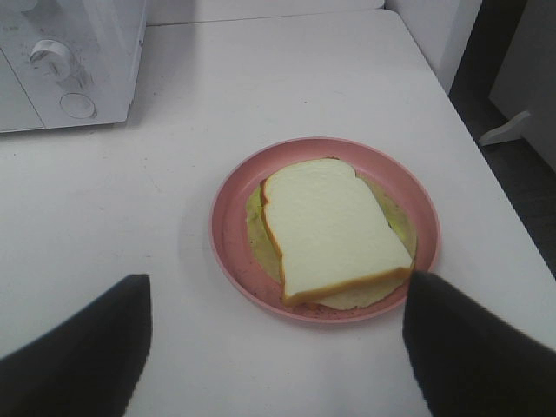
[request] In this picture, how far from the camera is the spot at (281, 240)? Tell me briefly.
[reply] 36.5 centimetres or so.
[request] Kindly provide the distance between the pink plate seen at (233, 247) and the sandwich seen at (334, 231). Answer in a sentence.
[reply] That's roughly 10.0 centimetres.
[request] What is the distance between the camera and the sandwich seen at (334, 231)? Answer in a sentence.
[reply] I'd estimate 37.0 centimetres.
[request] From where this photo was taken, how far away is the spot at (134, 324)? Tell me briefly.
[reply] About 10.5 centimetres from the camera.
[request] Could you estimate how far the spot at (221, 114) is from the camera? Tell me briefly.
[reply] Around 54.4 centimetres.
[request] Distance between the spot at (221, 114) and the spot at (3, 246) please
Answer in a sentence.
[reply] I get 27.4 centimetres.
